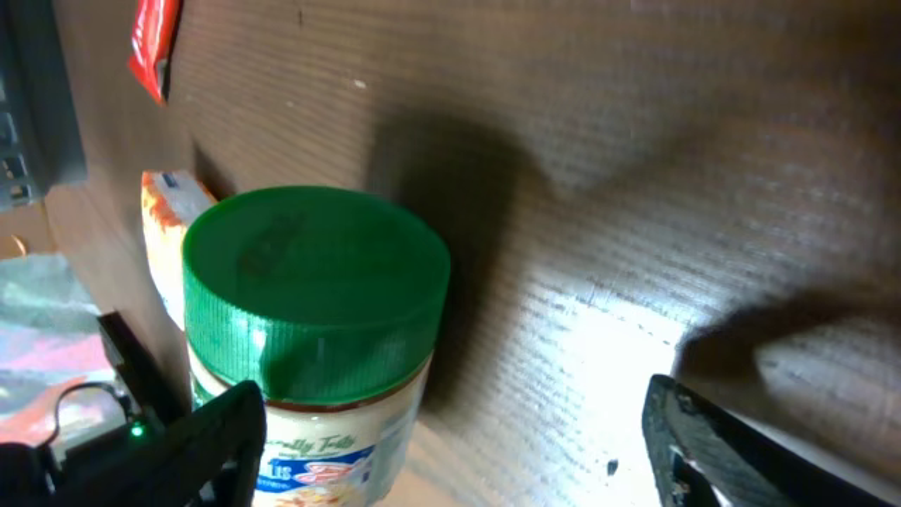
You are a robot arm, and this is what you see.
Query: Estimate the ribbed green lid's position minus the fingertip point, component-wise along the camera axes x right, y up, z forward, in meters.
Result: [-0.030, 0.031, 0.012]
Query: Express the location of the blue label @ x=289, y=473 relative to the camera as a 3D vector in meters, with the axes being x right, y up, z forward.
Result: [-0.038, -0.054, 0.110]
